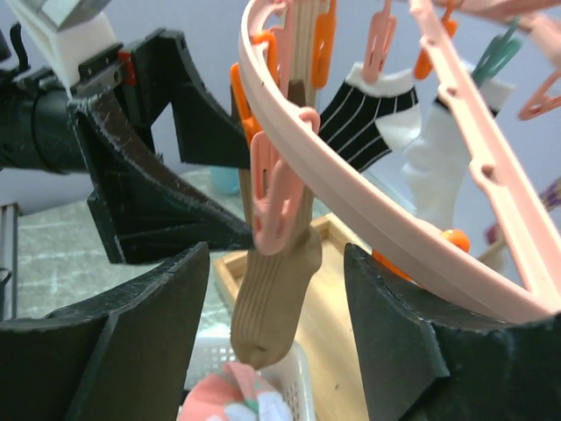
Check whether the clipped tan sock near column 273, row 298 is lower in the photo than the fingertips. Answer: yes
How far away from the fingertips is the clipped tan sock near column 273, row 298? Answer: 22.1 cm
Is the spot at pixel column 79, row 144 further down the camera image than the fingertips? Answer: no
